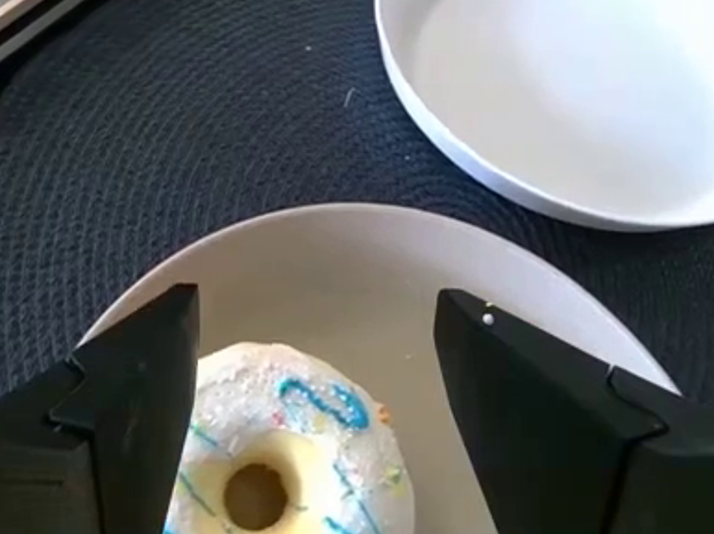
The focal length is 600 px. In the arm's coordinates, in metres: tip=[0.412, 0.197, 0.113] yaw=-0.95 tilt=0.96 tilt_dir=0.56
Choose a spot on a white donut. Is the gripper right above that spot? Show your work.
White donut: at (285, 422)
Going straight down, the gripper lands at: (295, 419)
Error right in the picture ≈ -0.003 m
Error up in the picture ≈ 0.000 m
Picture right, in the arm's axes = (cos(yaw), sin(yaw)) = (cos(-0.95), sin(-0.95)) = (0.582, -0.813)
Picture up, in the arm's axes = (-sin(yaw), cos(yaw)) = (0.813, 0.582)
Move = error right × picture right + error up × picture up = -0.003 × (0.582, -0.813) + 0.000 × (0.813, 0.582) = (-0.002, 0.002) m
Goal = tip + move = (0.412, 0.197) + (-0.002, 0.002) = (0.410, 0.199) m
Length of the move = √((-0.002)² + 0.002²) = 0.003 m
Lined up (within 0.02 m)? 0.003 < 0.02, so yes
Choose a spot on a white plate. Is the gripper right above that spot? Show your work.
White plate: at (598, 71)
Going straight down, the gripper lands at: (295, 419)
Error right in the picture ≈ 0.149 m
Error up in the picture ≈ 0.171 m
Picture right, in the arm's axes = (cos(yaw), sin(yaw)) = (cos(-0.95), sin(-0.95)) = (0.582, -0.813)
Picture up, in the arm's axes = (-sin(yaw), cos(yaw)) = (0.813, 0.582)
Move = error right × picture right + error up × picture up = 0.149 × (0.582, -0.813) + 0.171 × (0.813, 0.582) = (0.226, -0.022) m
Goal = tip + move = (0.412, 0.197) + (0.226, -0.022) = (0.638, 0.175) m
Length of the move = √(0.226² + (-0.022)²) = 0.227 m
Lined up (within 0.02 m)? 0.227 ≥ 0.02, so no
